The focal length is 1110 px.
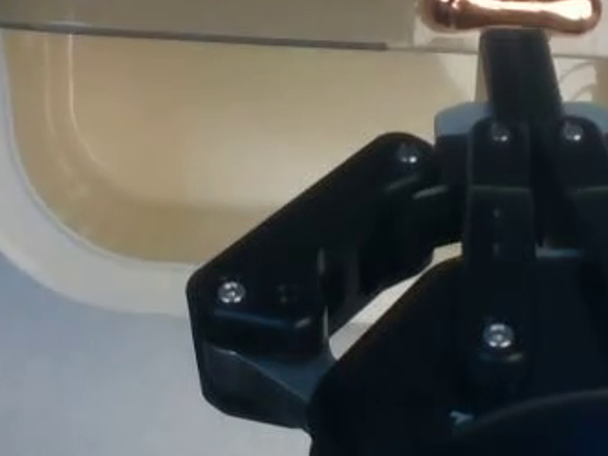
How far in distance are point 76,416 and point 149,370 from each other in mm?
46

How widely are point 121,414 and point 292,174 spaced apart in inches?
6.21

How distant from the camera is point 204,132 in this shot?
1.870 feet

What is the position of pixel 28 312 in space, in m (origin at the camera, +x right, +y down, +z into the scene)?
(-0.144, 0.044, 0.590)

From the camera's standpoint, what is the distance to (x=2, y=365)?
0.594 m

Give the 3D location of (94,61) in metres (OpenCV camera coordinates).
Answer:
(-0.104, -0.083, 0.564)

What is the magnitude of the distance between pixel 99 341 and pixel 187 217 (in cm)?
8.9

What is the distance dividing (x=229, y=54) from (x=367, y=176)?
1.309 ft

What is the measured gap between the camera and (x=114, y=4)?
288mm

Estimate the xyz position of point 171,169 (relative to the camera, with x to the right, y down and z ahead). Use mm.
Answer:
(-67, -30, 569)

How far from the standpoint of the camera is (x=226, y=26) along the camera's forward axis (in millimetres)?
289

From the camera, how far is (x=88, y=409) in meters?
0.597

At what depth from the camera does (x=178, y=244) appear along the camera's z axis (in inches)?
19.21

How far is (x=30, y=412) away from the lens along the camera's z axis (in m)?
0.597

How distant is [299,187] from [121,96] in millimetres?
100

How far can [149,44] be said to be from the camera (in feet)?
1.849

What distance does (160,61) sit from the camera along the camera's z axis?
0.565 meters
